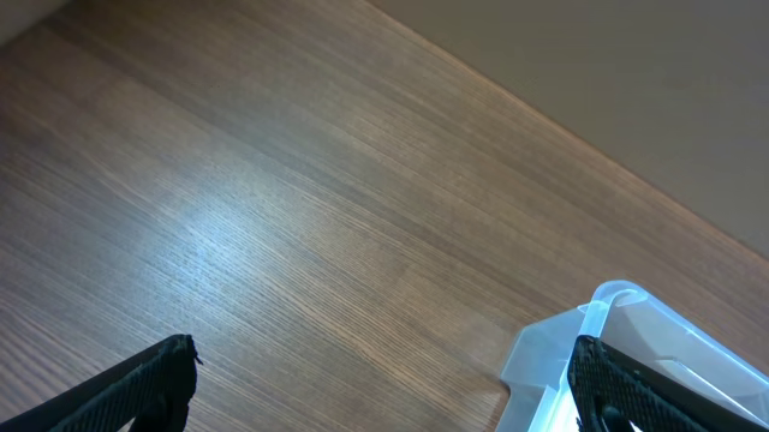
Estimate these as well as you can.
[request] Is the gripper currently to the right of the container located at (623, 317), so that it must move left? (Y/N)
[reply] N
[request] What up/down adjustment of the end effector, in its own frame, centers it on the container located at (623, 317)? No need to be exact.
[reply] down: 13 cm
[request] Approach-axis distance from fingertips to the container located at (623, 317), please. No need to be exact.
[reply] 17 cm
